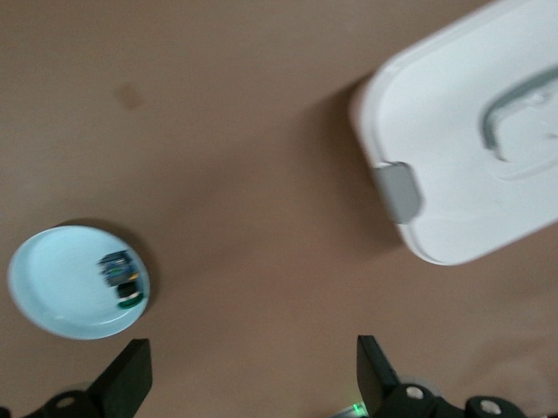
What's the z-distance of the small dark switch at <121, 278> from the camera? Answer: 48.2 cm
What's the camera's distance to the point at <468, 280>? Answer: 57.6 cm
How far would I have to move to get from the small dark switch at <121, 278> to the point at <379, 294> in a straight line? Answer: 39.4 cm
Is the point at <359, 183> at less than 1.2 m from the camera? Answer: yes
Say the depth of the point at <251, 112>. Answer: 45.7 cm
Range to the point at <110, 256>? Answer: 48.5 cm
